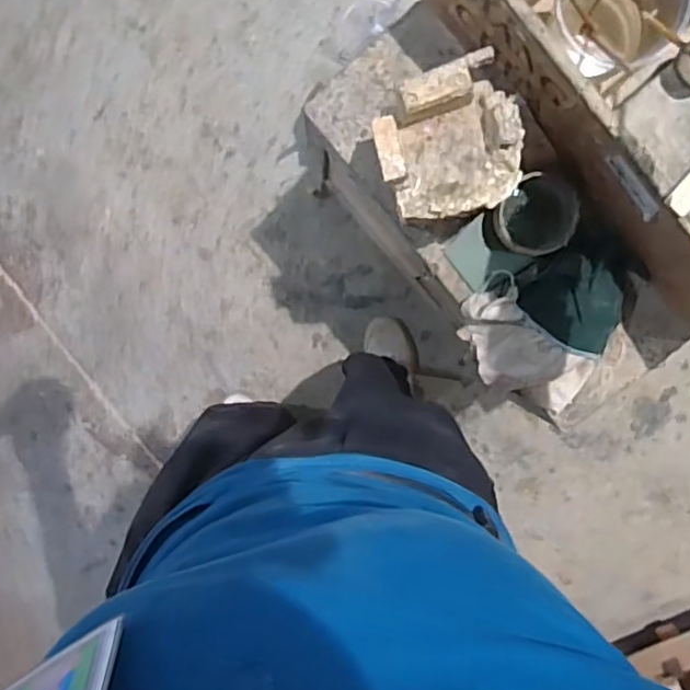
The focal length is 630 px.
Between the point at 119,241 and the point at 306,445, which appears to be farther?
the point at 119,241

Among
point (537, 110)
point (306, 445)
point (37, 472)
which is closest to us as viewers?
point (306, 445)

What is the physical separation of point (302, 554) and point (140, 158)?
122.8cm

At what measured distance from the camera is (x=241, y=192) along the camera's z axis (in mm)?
1322

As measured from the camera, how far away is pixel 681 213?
536 mm

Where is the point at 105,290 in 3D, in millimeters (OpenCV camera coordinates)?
(-510, -113, 1368)

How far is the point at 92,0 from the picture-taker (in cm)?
131.3

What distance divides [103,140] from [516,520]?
122.1 cm

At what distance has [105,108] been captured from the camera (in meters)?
1.34

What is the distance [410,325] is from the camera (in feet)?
4.32

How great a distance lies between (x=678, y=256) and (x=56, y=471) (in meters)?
1.35

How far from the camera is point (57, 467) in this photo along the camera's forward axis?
1.47 m

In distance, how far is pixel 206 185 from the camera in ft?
4.36

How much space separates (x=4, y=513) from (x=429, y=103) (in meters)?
1.48

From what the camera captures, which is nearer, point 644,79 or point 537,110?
point 644,79

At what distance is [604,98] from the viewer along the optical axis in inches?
21.53

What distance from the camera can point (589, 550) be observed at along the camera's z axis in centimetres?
139.3

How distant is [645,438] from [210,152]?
1099 mm

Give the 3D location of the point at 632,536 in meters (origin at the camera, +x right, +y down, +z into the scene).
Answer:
(0.629, 0.419, 1.345)

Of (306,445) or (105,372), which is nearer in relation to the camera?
(306,445)

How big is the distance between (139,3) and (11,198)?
1.599 ft

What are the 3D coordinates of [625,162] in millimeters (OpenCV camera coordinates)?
(253, -162, 563)

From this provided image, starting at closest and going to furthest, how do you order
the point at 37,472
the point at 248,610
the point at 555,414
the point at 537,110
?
1. the point at 248,610
2. the point at 537,110
3. the point at 555,414
4. the point at 37,472
